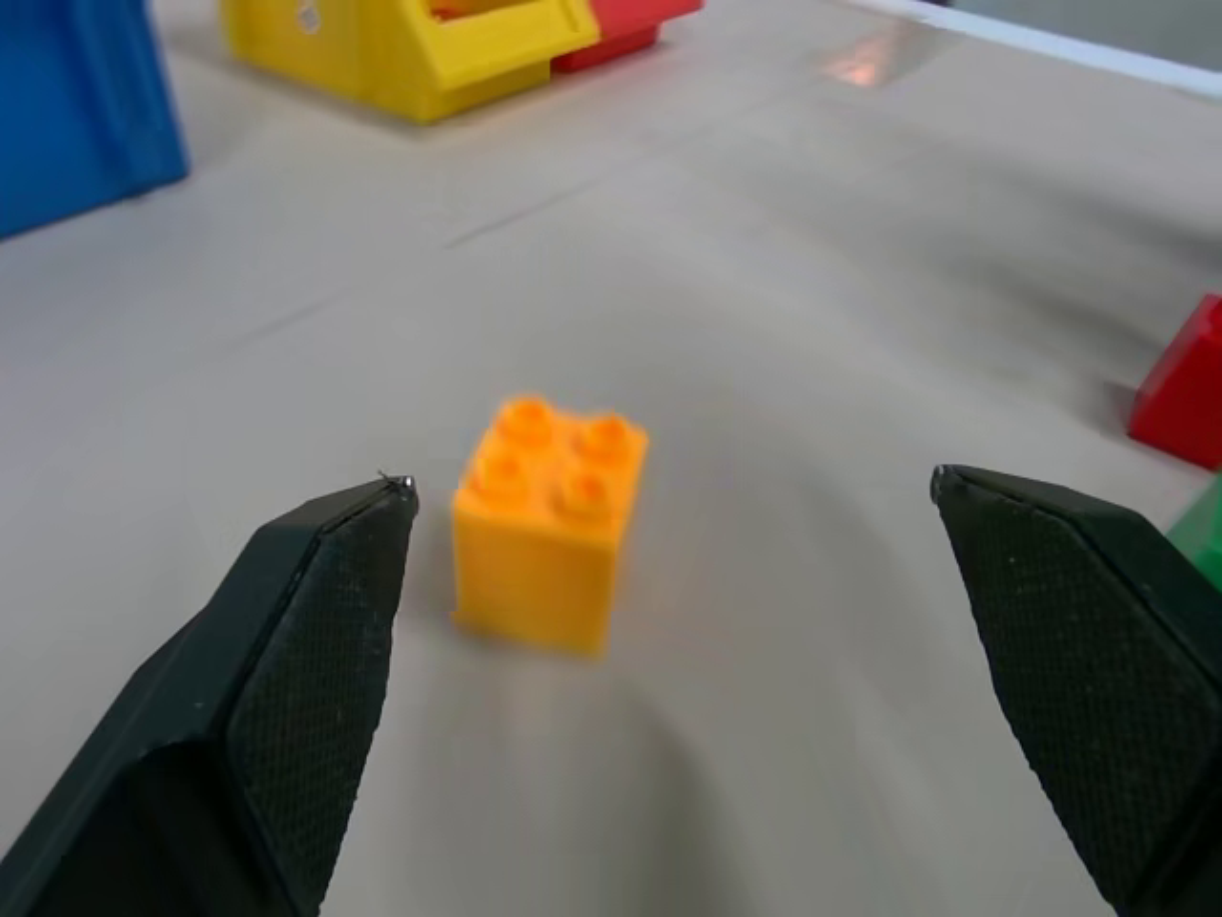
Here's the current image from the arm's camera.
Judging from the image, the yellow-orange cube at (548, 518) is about 4.6 centimetres long.
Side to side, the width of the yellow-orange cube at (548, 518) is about 3.0 centimetres.
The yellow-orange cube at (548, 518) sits 13.2 centimetres from the camera.
